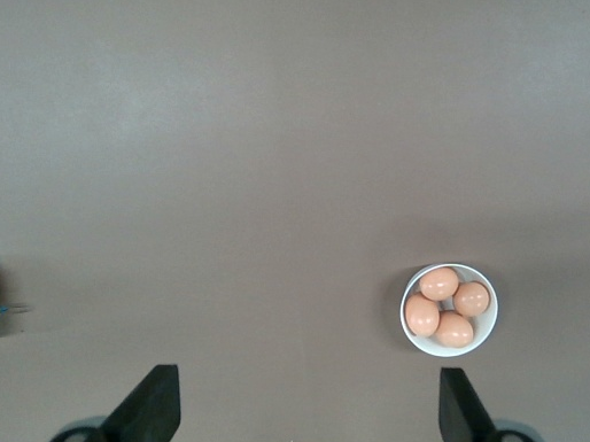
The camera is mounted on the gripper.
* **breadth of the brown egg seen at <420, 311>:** 4.0 cm
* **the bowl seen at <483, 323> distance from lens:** 54.2 cm
